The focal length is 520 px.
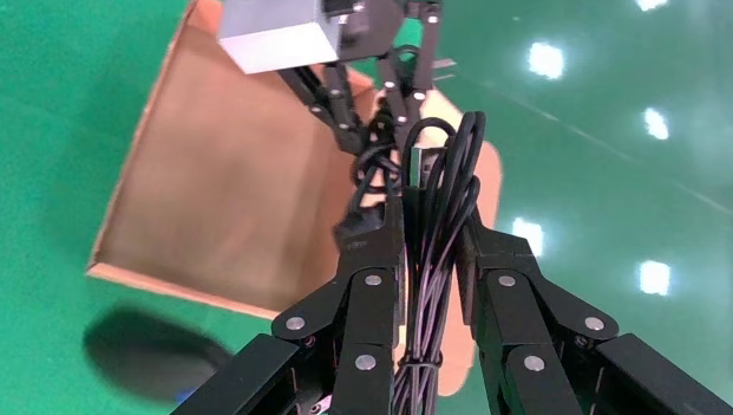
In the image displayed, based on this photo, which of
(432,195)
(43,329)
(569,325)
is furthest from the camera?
(43,329)

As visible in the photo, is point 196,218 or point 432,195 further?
point 196,218

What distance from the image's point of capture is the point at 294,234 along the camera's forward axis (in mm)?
484

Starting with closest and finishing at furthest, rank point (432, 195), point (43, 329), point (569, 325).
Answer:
point (569, 325), point (432, 195), point (43, 329)

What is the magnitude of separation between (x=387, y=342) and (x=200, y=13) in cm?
42.5

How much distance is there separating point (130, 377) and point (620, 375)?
1.313 ft

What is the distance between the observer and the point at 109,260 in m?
0.41

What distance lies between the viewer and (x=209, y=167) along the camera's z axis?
0.46m

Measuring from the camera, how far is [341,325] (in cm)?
10.7

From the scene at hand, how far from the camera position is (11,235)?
38.0 cm

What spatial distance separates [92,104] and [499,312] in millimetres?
415

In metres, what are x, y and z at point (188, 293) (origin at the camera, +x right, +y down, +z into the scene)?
(-0.138, 0.067, 0.409)

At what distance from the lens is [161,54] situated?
452mm

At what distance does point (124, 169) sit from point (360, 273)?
35.2 cm

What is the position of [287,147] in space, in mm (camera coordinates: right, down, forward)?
(-74, -57, 495)

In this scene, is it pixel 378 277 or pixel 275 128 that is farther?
pixel 275 128

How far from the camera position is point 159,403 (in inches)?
16.09

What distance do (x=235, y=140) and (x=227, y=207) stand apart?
0.203ft

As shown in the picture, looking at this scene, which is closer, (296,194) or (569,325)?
(569,325)

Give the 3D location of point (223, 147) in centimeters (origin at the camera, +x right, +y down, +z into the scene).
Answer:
(-12.5, -5.3, 46.5)

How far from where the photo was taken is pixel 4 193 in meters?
0.38

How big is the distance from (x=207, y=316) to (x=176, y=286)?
0.150ft

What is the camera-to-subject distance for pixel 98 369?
1.287 ft
